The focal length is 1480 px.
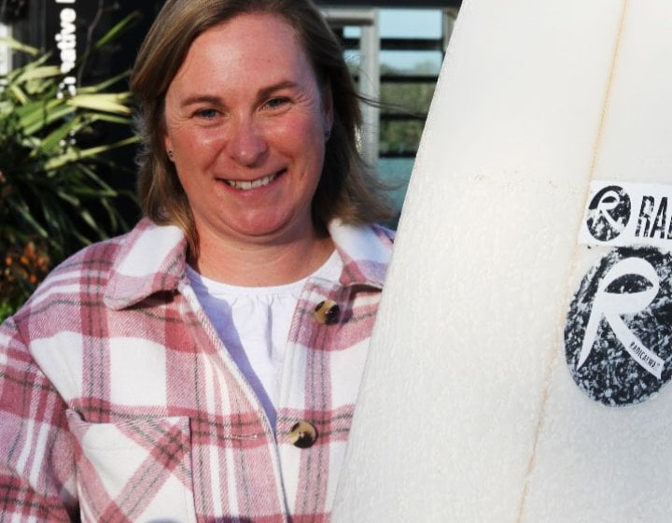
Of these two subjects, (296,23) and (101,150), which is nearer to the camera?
(296,23)

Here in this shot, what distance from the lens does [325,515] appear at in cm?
254

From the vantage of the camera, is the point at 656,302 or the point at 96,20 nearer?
the point at 656,302

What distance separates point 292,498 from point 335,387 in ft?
0.76

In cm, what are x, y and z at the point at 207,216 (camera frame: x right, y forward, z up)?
(-23, 271, 8)

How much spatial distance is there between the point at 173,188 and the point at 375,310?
46 cm

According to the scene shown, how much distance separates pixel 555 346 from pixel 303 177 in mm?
1016

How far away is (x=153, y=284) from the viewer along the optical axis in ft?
8.68

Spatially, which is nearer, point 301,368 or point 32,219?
point 301,368

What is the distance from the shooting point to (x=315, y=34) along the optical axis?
273cm

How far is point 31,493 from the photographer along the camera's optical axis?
2529mm

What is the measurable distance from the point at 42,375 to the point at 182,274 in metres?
0.31

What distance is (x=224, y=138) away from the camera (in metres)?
2.60

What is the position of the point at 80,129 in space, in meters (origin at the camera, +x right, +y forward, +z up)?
(-1.19, 6.91, 0.61)

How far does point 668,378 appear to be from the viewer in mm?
1739

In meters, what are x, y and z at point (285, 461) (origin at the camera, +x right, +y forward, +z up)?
(-0.09, 2.57, -0.35)

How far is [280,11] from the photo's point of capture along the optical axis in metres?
2.69

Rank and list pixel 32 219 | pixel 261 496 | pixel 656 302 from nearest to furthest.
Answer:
pixel 656 302 → pixel 261 496 → pixel 32 219

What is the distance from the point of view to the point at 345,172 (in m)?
2.97

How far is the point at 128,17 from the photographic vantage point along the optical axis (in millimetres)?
7027

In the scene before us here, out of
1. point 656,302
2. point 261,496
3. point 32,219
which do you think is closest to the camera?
point 656,302

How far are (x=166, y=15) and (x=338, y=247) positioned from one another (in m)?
0.55

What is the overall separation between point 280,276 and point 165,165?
333 mm
